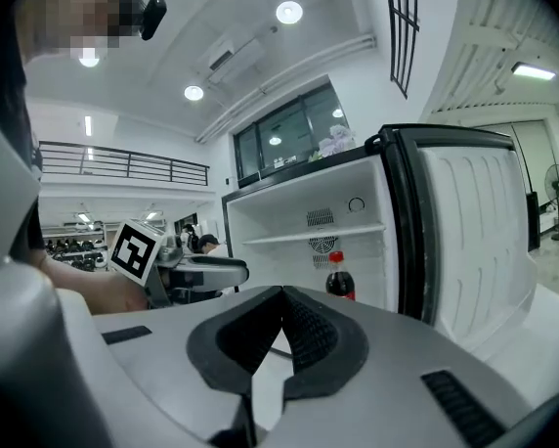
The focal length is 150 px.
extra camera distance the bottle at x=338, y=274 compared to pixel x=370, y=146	9.5 cm.
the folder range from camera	Not in frame.
